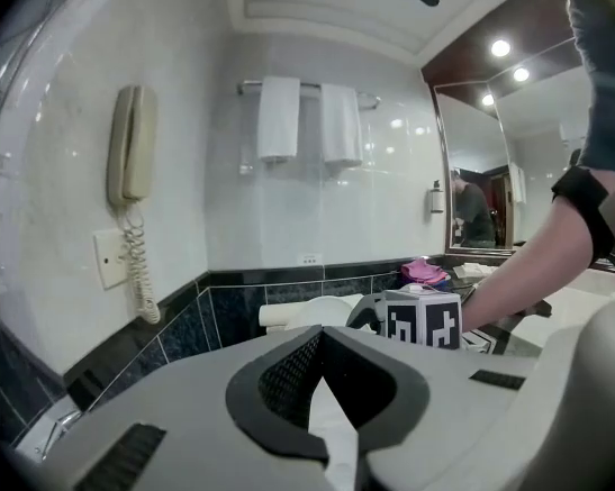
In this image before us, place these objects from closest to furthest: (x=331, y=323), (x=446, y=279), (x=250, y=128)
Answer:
(x=331, y=323) → (x=250, y=128) → (x=446, y=279)

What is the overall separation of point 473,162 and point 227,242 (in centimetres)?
135.6

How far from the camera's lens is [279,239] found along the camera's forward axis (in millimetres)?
651

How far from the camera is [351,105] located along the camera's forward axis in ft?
1.754

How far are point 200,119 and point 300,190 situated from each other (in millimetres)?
464

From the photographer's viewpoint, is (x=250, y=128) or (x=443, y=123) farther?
(x=443, y=123)

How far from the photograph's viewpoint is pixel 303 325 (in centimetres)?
49.1

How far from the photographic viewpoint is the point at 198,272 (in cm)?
55.2

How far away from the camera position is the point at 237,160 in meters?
0.589

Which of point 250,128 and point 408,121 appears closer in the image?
point 250,128

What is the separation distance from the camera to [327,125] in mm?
544

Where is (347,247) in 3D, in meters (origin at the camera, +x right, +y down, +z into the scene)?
(0.168, 0.010, 0.695)

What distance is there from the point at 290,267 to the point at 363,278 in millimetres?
325

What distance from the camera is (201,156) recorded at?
54.3 centimetres

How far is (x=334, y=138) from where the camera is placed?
54.4 cm

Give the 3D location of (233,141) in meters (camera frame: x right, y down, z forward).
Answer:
(-0.295, -0.403, 0.577)

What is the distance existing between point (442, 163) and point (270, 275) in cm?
106.3
